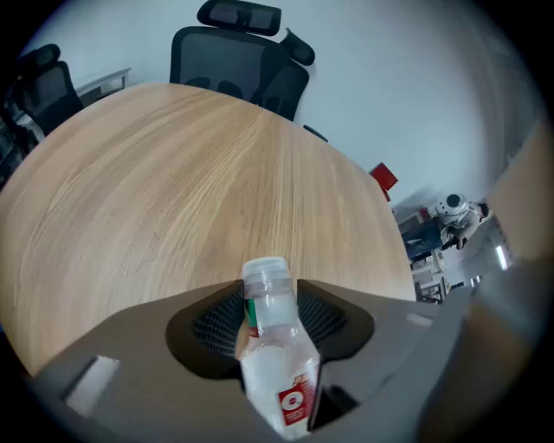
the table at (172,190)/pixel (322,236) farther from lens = pixel (322,236)
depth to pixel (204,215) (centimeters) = 13.0
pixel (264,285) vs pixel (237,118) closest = pixel (264,285)
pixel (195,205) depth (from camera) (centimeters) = 13.0
